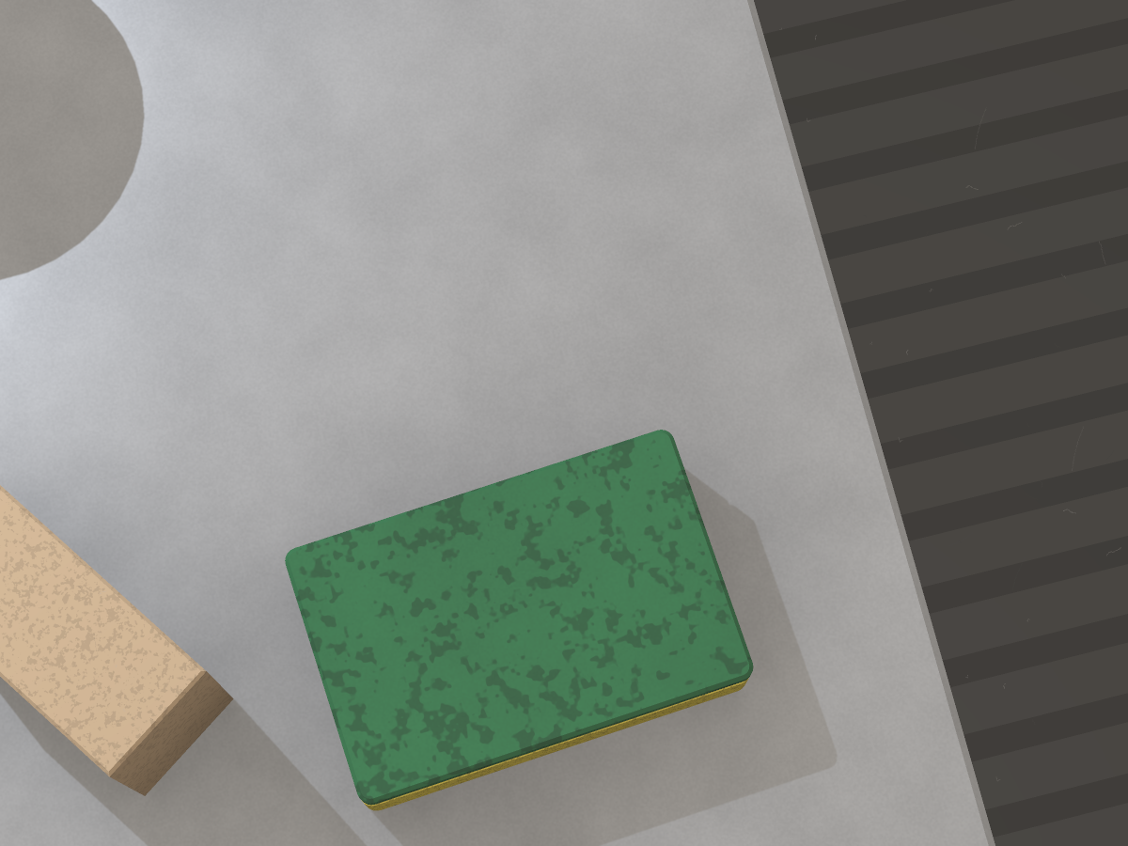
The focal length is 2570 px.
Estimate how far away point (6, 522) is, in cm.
58.2
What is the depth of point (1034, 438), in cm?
150.5
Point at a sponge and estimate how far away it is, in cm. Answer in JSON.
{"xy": [518, 619], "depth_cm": 60.6}
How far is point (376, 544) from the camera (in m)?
0.61
